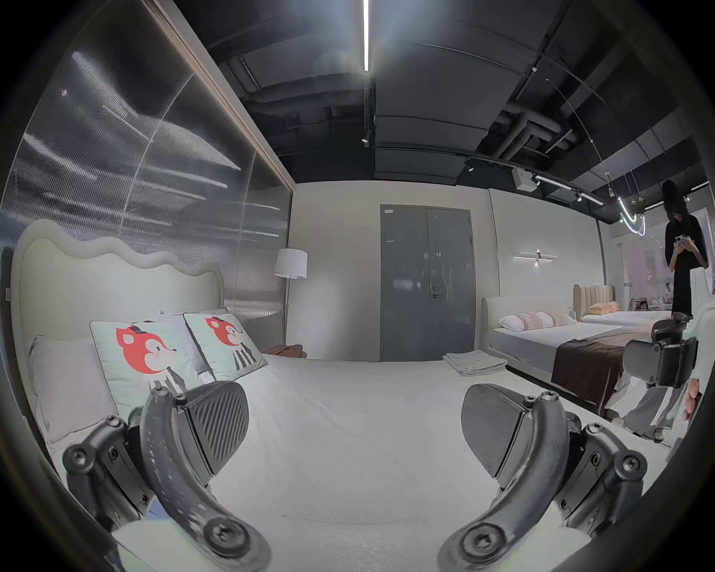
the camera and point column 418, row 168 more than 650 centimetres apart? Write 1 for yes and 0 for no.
0
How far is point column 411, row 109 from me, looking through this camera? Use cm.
159.3 centimetres
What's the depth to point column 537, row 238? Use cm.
281.6 centimetres
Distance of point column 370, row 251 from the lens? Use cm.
298.1 centimetres
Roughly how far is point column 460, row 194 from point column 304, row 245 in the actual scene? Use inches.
103.3 inches
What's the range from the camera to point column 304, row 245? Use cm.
303.3 centimetres
